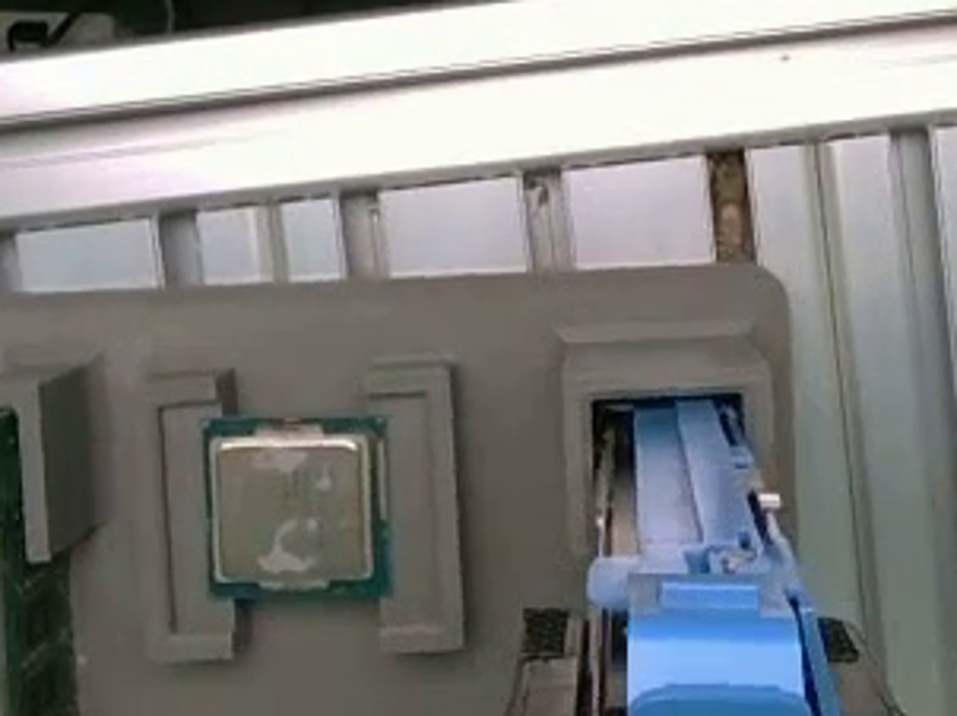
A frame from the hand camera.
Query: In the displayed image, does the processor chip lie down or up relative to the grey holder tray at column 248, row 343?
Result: Down
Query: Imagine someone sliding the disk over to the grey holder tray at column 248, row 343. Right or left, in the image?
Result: Left
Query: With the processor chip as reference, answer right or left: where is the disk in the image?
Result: Right
